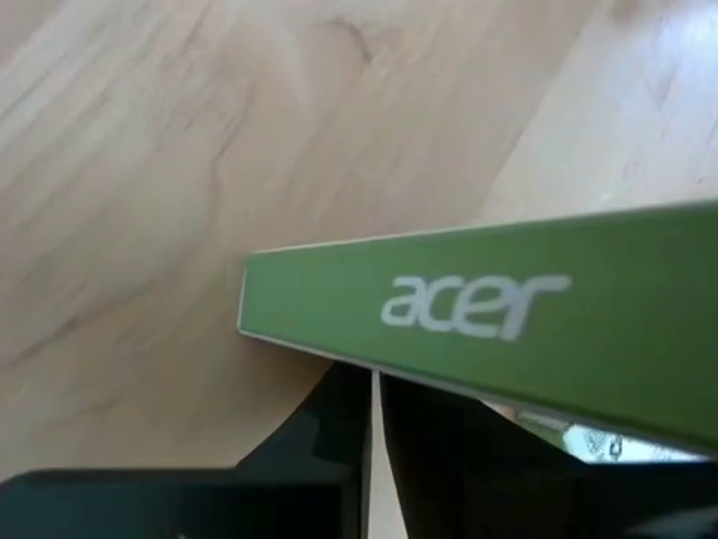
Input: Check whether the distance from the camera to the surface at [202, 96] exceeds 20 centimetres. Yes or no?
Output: No
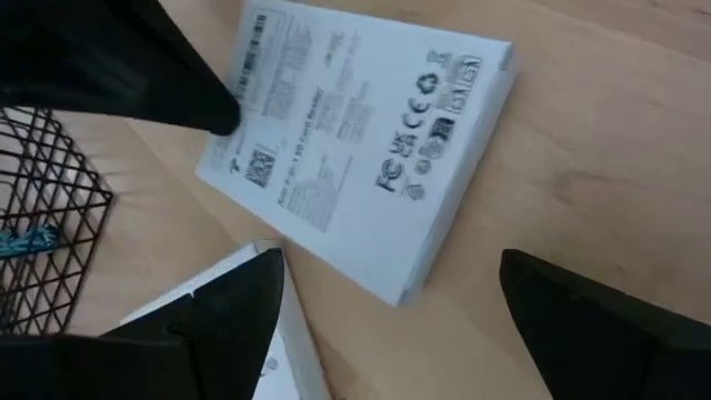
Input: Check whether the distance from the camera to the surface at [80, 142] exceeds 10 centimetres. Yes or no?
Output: Yes
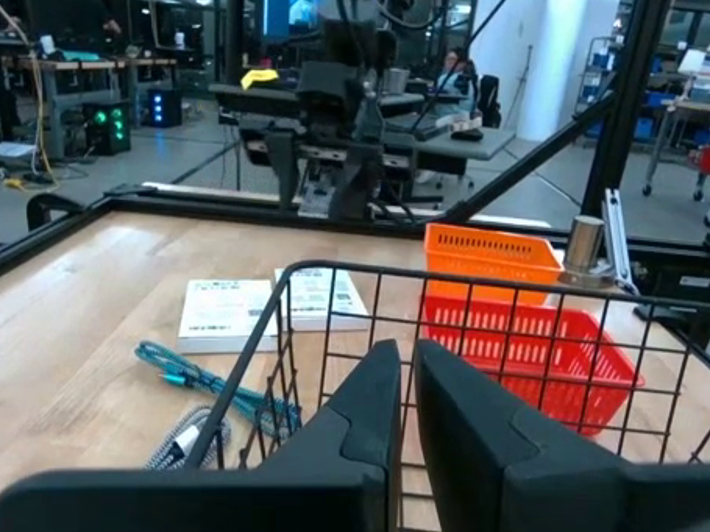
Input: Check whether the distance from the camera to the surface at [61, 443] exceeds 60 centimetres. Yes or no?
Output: No
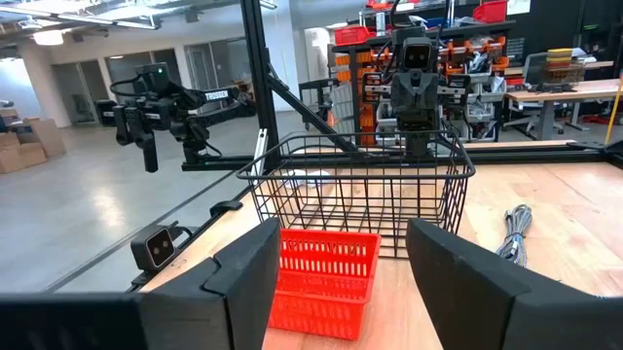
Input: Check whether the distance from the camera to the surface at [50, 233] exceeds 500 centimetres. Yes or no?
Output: No
